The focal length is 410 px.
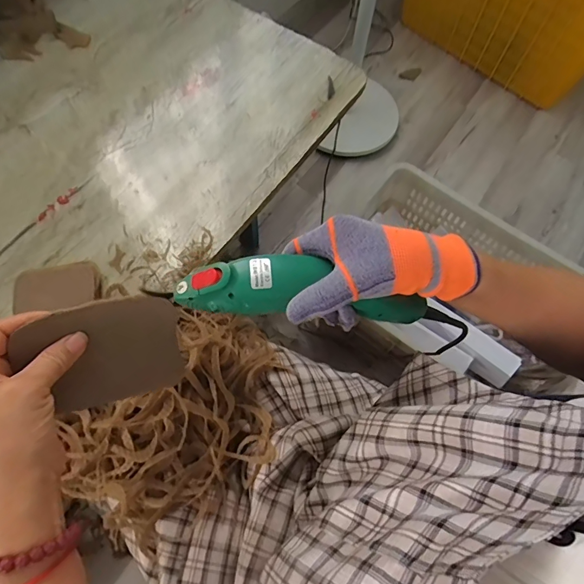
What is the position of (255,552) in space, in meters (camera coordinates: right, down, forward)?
(-0.032, 0.228, 0.356)

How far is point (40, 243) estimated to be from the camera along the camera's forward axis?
0.524 meters

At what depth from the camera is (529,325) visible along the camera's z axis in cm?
33.8

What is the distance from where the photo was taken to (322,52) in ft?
2.273

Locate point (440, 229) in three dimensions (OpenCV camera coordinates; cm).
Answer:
(35.7, -15.0, 97.5)

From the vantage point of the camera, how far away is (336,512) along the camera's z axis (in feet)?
0.847

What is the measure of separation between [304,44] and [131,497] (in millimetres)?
714

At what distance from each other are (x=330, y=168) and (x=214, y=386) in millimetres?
993

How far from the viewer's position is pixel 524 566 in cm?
17.1

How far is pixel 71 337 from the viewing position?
302mm

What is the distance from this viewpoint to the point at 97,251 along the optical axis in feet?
1.711

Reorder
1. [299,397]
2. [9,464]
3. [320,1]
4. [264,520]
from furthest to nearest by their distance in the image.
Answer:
[320,1] > [299,397] > [264,520] > [9,464]

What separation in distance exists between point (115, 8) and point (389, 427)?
843 millimetres

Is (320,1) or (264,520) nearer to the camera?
(264,520)

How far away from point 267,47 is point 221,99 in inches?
5.61

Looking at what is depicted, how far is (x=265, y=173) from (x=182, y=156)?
4.88 inches

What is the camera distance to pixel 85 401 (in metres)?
0.332

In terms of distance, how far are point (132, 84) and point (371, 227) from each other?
1.783ft

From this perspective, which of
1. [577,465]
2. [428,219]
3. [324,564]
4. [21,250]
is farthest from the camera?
[428,219]

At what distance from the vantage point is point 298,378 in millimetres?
488

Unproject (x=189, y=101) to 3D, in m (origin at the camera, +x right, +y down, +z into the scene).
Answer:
(-0.160, -0.297, 0.637)

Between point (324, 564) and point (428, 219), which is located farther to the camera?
point (428, 219)
